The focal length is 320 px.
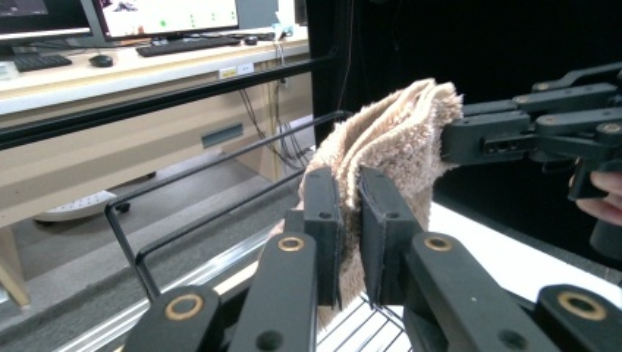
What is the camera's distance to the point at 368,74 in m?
1.395

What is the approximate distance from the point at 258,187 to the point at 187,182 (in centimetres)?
42.4

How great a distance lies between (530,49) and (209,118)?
3.973 ft

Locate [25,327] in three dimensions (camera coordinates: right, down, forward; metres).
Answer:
(-0.969, 0.514, 1.075)

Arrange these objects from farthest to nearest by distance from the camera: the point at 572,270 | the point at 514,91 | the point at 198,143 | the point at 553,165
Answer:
the point at 198,143, the point at 514,91, the point at 572,270, the point at 553,165

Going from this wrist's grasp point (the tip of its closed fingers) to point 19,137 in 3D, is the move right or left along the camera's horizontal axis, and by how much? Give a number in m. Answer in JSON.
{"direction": "left", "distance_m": 0.668}

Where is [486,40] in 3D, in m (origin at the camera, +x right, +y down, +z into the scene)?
(0.593, -0.462, 1.073)

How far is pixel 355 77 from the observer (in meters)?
1.366

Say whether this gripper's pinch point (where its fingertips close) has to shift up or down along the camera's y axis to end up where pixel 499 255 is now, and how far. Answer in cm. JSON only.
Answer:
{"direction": "down", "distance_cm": 11.5}

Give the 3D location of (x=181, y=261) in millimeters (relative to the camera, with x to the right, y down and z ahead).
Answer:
(-539, 353, 1312)

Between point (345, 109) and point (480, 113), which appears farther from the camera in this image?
point (345, 109)

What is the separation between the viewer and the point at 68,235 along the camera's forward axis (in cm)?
145.5

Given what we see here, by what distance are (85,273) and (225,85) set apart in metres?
0.958

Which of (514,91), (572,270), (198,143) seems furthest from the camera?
(198,143)

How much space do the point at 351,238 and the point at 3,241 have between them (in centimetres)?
170.8

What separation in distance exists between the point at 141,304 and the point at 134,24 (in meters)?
1.130

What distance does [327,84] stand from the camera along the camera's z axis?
4.577ft

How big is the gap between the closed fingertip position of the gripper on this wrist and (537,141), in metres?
0.111

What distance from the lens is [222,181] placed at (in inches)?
71.69

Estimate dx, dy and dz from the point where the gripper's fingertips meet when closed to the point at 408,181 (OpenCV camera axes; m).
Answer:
(0.034, -0.005, 0.028)

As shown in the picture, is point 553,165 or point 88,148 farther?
point 88,148

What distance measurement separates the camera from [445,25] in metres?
1.156

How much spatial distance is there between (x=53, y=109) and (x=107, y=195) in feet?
2.208

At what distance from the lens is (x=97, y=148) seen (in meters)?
1.138

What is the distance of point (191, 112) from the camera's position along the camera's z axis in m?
1.328

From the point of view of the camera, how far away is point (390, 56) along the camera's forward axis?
54.49 inches

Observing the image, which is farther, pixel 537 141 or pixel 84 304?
pixel 84 304
